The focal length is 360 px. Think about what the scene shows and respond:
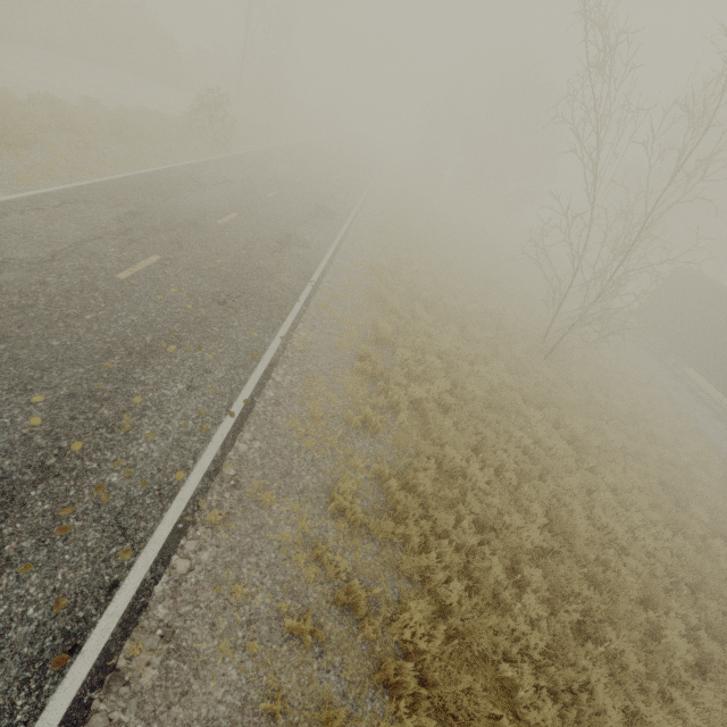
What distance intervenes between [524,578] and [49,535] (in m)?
7.29

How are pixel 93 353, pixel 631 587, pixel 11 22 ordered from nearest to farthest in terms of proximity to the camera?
pixel 93 353
pixel 631 587
pixel 11 22

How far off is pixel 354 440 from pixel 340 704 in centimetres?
410

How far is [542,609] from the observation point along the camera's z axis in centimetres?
622

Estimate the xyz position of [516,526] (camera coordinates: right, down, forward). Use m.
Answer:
(3.00, 3.20, 7.14)

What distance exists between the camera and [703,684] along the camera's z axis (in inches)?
250

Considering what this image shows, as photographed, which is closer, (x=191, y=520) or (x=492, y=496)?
(x=191, y=520)

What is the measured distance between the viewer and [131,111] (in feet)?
55.6

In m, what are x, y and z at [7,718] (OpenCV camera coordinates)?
(-3.09, 3.08, 3.15)

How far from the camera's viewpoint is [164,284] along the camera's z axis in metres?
8.48

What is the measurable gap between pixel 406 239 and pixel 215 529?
20115 millimetres

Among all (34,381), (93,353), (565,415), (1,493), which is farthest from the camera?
(565,415)

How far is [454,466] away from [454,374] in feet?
11.3

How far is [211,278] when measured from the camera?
374 inches

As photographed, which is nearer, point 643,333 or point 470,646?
point 470,646

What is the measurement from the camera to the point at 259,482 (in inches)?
232

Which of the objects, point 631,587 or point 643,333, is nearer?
point 631,587

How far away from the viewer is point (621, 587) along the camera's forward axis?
6.95m
